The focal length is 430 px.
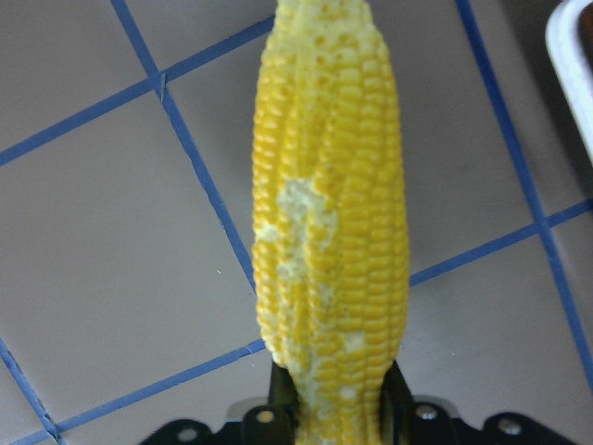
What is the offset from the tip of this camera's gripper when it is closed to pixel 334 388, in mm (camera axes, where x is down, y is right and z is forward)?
(-11, -2, -39)

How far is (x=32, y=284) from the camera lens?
1.246 ft

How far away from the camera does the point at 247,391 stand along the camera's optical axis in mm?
399

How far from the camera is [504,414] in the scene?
0.360 ft

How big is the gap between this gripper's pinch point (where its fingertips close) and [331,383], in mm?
41

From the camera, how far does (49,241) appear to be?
372mm

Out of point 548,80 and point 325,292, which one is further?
point 548,80

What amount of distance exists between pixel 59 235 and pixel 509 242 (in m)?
0.39

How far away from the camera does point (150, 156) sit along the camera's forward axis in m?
0.36

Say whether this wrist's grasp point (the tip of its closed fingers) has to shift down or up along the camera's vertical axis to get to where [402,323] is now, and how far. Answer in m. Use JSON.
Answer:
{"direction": "up", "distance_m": 0.028}

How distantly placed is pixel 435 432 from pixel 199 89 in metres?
0.31

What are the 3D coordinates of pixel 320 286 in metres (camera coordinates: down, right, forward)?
(0.016, 0.006, 0.112)

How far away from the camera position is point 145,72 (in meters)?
0.34

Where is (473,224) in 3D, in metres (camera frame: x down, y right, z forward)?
(0.000, 0.148, 0.365)

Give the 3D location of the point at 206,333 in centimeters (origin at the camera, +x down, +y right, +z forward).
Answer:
(9.8, -8.4, 38.8)

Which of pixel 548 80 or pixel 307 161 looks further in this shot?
pixel 548 80

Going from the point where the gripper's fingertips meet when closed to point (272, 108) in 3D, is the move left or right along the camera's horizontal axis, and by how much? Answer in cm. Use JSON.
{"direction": "left", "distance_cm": 1.9}

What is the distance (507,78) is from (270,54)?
0.30 meters

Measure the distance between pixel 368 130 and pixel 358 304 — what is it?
0.04 meters

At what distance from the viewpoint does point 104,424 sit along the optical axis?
1.333 ft

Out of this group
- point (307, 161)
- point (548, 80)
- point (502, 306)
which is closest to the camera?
point (307, 161)

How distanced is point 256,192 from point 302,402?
0.06 metres

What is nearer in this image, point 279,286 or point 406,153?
point 279,286

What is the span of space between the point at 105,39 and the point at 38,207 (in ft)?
0.50

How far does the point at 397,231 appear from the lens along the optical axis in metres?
0.12

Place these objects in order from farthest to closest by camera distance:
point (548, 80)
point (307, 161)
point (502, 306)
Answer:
1. point (502, 306)
2. point (548, 80)
3. point (307, 161)

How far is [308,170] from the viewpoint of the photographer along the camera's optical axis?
108 millimetres
